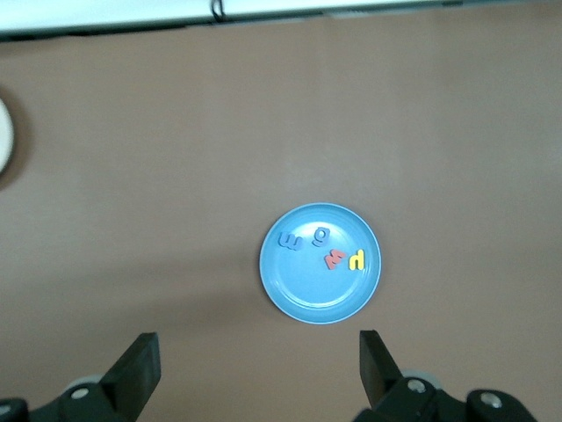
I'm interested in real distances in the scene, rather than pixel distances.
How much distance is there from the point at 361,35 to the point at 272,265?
42.2 centimetres

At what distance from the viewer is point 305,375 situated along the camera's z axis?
57.5cm

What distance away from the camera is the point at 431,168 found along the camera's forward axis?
0.587 metres

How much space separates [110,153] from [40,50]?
0.676 feet

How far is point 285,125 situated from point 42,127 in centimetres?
40.6

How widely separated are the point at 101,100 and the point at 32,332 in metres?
0.402

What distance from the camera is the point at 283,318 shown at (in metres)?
0.575

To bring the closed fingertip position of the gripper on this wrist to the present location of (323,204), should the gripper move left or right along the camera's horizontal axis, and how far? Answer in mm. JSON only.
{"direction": "right", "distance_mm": 77}

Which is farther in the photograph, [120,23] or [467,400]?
[120,23]

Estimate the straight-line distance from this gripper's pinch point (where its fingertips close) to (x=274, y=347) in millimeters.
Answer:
444

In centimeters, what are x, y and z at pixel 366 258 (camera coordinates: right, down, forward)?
(14.1, 7.7, 57.3)

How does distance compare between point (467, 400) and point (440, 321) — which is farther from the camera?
point (440, 321)

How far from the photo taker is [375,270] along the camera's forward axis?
0.562 metres

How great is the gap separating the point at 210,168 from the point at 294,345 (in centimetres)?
33.2

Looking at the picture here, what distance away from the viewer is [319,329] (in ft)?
1.894

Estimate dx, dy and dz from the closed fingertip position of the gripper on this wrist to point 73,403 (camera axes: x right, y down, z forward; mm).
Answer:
(-50, -4, -66)

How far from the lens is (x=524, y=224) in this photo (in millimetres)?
592

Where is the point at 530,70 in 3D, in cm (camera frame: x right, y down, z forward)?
(43.8, -25.0, 59.5)

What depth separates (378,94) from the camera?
58.4 cm

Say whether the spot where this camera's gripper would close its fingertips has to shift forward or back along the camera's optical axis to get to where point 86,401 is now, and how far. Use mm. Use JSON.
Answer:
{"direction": "back", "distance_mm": 65}

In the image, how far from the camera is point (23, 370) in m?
0.556

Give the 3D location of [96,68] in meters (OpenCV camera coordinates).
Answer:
(-0.313, -0.242, 0.565)

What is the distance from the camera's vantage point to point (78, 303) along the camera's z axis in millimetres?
560

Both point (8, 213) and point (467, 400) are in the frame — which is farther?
point (8, 213)

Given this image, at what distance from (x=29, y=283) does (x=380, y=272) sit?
22.84 inches
